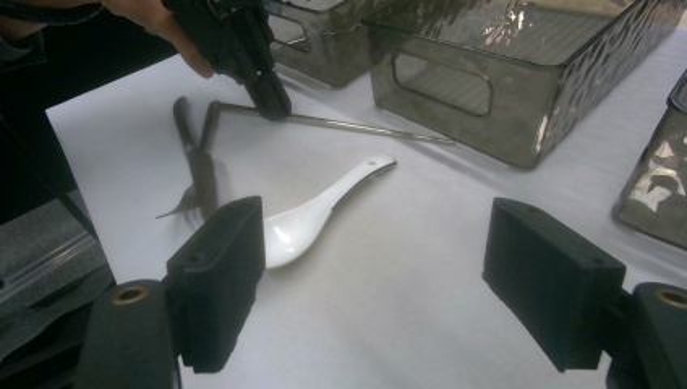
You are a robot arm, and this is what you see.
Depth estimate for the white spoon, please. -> 22.2 cm
